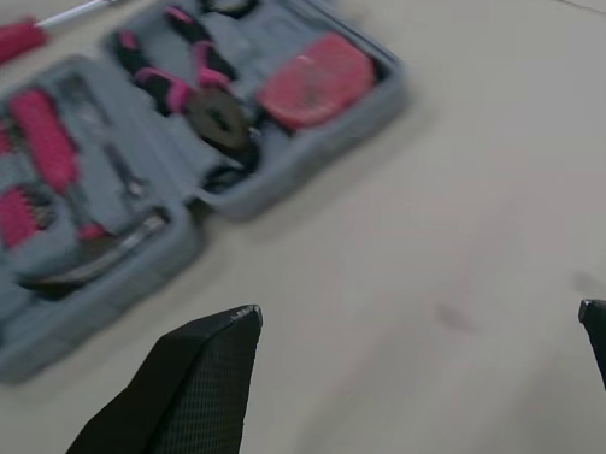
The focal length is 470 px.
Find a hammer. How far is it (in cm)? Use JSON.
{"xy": [115, 247], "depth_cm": 22.0}
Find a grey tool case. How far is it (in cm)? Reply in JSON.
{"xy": [376, 107], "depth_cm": 23.2}
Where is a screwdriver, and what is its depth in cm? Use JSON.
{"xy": [15, 39], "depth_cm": 36.1}
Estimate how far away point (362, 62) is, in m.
0.235
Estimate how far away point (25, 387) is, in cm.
22.0
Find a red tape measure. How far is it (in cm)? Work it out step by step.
Pixel: (313, 80)
Opposite edges: (273, 117), (363, 52)
Size in the image = √((363 - 273)² + (117 - 52)²) = 111 px
Physical size ≈ 5.6 cm
Distance = focal length · physical size / size in the image = 470 · 5.6 / 111 = 23.7 cm
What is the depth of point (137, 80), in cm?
27.5
